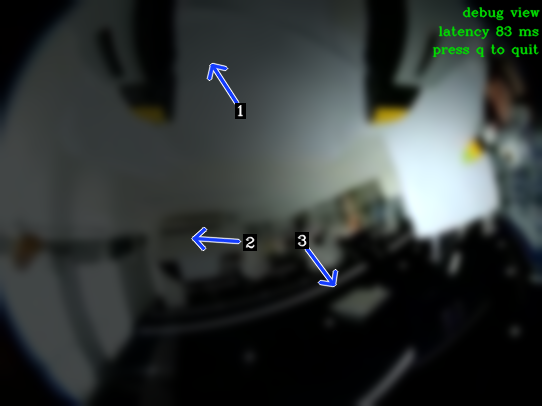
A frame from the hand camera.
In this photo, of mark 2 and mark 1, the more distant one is mark 2.
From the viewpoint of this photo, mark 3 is 4.3 meters away.
